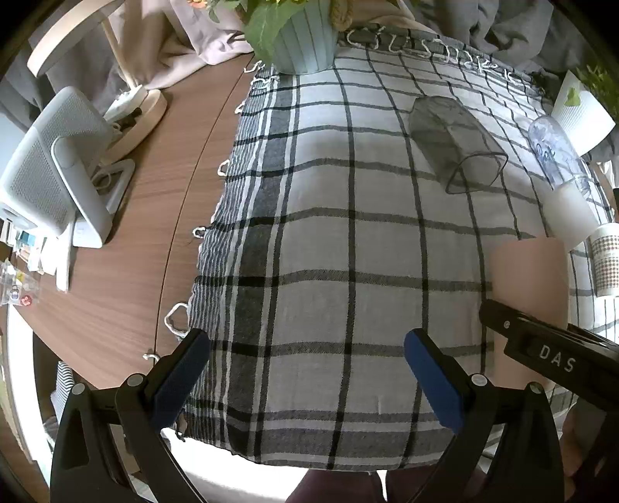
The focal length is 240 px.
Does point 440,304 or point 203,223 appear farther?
point 203,223

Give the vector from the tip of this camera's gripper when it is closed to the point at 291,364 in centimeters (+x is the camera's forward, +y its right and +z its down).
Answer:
(3.3, -1.1, 4.0)

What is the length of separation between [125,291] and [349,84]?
38.0 cm

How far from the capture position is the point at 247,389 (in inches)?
6.31

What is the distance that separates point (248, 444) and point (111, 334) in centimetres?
19.0

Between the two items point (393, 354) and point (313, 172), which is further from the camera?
point (313, 172)

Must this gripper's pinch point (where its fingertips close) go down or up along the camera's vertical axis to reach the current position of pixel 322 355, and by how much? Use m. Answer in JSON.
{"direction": "down", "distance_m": 0.033}

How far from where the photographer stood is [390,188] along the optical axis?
0.198 meters

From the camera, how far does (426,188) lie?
19.4cm

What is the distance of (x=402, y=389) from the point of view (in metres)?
0.149

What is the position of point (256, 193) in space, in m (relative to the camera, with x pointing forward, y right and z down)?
(0.209, -0.046, -0.063)

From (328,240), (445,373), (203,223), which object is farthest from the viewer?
(203,223)

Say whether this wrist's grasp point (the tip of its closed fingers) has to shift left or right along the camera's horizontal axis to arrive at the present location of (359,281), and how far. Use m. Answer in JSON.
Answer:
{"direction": "right", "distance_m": 0.040}

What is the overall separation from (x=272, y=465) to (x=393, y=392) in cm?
11.4

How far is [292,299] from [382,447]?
0.140 metres

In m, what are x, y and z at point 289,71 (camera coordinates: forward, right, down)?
(0.274, -0.027, -0.289)

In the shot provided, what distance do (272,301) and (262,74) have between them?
347 millimetres

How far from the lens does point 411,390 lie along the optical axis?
0.147 m

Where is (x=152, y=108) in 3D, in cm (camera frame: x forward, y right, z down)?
(26.5, -25.2, -25.1)

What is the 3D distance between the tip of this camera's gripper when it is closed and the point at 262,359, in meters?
0.062

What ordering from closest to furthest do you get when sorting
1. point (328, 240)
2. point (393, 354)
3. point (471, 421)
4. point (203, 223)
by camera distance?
point (471, 421), point (393, 354), point (328, 240), point (203, 223)

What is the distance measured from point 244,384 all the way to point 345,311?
0.096m

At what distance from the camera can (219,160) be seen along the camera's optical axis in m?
0.237

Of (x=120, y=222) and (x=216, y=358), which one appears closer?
(x=216, y=358)

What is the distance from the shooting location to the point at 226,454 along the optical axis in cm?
14.4

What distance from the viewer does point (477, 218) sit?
0.181m

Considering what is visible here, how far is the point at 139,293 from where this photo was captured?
0.201 m
